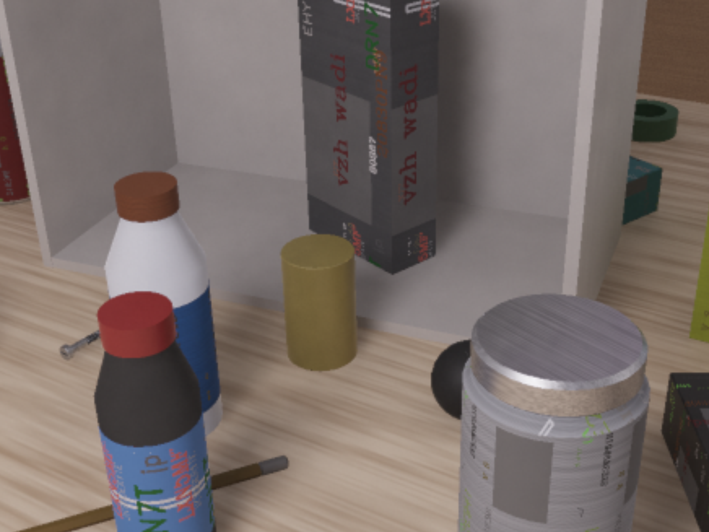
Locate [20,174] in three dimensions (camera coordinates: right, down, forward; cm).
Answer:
(-25.5, -6.9, 79.3)

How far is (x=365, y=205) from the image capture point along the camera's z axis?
676 millimetres

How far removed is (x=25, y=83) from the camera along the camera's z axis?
0.657 meters

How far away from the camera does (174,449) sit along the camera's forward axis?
427mm

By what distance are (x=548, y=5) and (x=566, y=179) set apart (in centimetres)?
12.1

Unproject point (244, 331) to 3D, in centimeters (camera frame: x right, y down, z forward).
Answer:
(-6.7, 4.0, 63.8)

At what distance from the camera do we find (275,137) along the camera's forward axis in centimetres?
80.4

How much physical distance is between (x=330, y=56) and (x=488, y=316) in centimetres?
30.4

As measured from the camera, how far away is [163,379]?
0.416m

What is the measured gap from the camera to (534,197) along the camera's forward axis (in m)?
0.746

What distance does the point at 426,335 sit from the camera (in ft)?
2.046

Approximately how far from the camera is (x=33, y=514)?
1.636ft

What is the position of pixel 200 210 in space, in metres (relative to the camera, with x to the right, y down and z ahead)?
(-0.113, -0.041, 0.770)

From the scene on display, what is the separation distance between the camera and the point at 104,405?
1.378 feet
